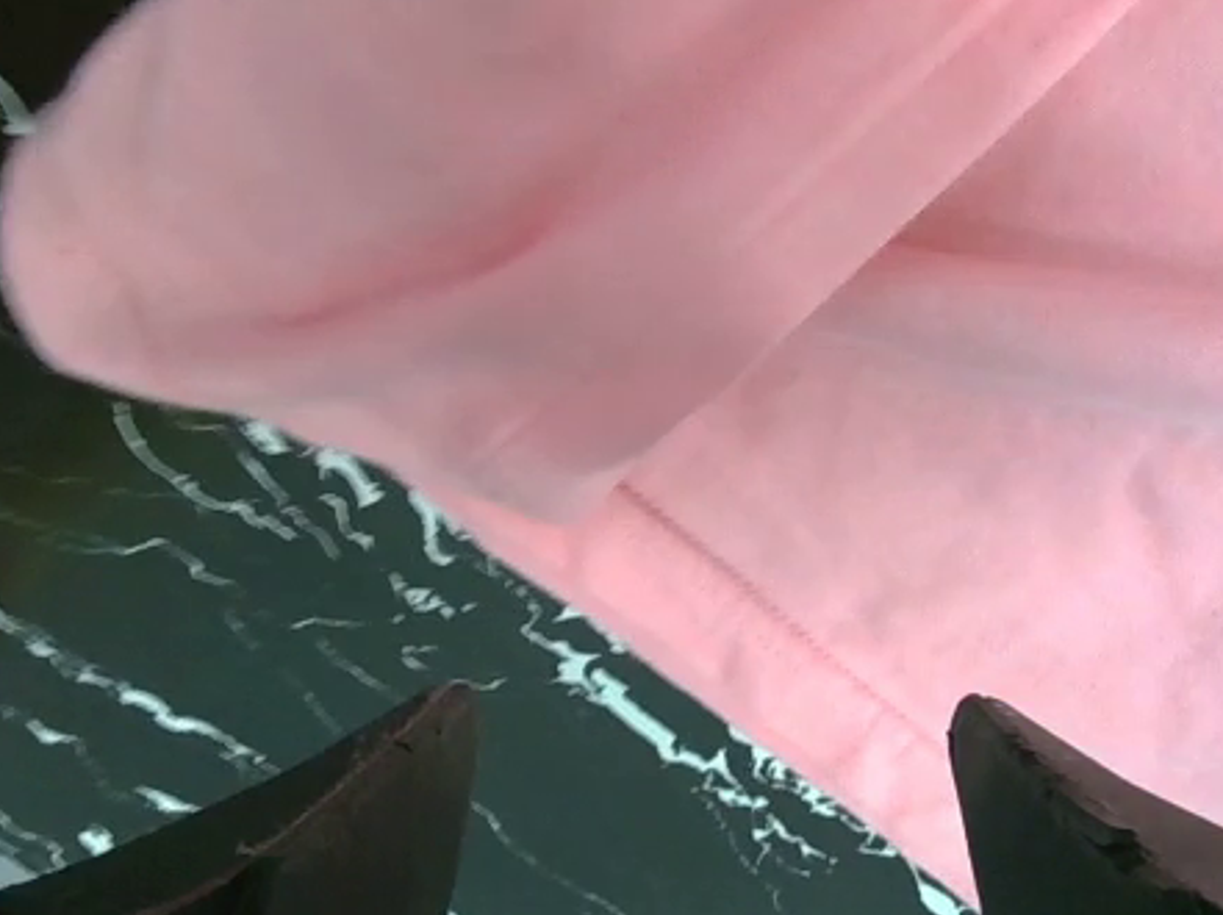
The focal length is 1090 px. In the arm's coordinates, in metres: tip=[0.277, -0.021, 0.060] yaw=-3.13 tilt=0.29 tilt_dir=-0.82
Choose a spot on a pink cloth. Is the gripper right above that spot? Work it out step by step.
Pink cloth: at (1060, 306)
Going straight down, the gripper lands at: (776, 517)
Gap right in the picture ≈ 0.041 m
Gap up in the picture ≈ 0.044 m
Picture right, in the arm's axes = (cos(yaw), sin(yaw)) = (cos(-3.13), sin(-3.13)) = (-1.000, -0.012)
Picture up, in the arm's axes = (-sin(yaw), cos(yaw)) = (0.012, -1.000)
Move = gap right * picture right + gap up * picture up = 0.041 * (-1.000, -0.012) + 0.044 * (0.012, -1.000) = (-0.040, -0.044) m
New position = tip + move = (0.277, -0.021) + (-0.040, -0.044) = (0.237, -0.065) m
Length of the move = sqrt((-0.040)^2 + (-0.044)^2) = 0.059 m
Lined up (within 0.02 m)? 0.059 >= 0.02, so no
